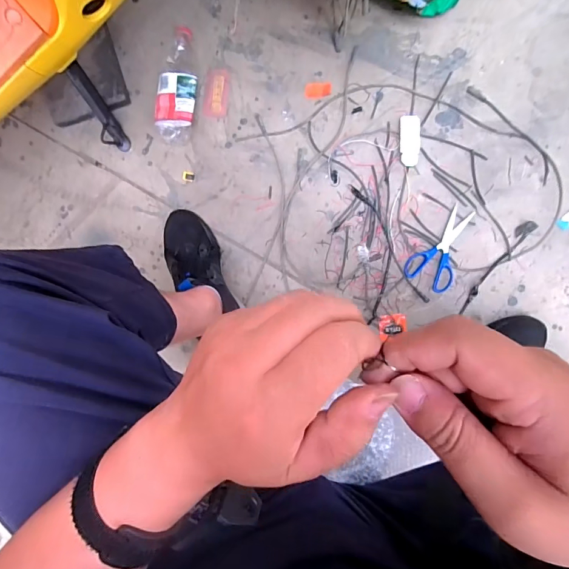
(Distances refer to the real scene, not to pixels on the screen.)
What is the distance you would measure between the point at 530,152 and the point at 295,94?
0.450 metres

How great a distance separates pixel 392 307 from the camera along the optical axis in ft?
2.334

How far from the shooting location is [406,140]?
27.05 inches

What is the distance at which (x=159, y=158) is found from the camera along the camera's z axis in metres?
0.739

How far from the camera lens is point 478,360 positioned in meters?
0.137

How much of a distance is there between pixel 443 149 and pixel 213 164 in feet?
1.435

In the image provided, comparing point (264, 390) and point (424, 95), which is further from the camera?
point (424, 95)

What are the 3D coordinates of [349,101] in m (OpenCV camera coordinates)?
(0.125, -0.351, 0.702)

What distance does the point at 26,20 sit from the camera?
496 mm

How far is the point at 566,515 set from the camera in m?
0.127

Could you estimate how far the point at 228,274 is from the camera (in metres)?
0.734

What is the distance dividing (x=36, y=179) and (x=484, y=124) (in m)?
0.890

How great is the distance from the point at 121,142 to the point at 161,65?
171 millimetres

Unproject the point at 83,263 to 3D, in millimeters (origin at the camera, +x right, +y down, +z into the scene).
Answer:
(-213, -22, 388)

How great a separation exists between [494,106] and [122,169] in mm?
725

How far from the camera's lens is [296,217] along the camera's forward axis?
721mm

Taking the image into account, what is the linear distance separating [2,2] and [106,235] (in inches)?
15.08

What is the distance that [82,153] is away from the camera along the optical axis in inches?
29.80

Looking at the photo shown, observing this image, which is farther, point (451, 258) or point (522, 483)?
point (451, 258)

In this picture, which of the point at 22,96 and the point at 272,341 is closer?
the point at 272,341

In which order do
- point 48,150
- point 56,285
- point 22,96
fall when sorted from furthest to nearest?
1. point 48,150
2. point 22,96
3. point 56,285

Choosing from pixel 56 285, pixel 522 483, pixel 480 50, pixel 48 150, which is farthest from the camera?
pixel 48 150

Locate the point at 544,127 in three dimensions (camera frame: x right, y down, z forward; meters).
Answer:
(0.479, -0.290, 0.677)
